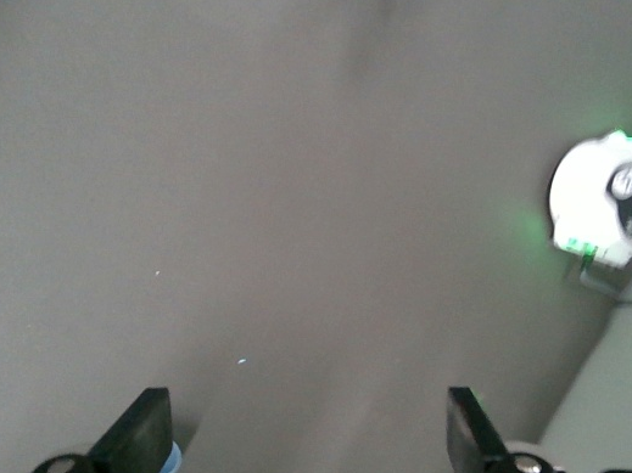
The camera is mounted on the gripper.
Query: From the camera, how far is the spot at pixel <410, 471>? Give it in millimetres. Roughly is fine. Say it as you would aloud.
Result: seven hundred twenty-four millimetres
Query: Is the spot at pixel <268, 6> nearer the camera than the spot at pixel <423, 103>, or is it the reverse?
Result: the spot at pixel <268, 6>
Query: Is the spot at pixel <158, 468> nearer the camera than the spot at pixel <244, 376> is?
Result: yes
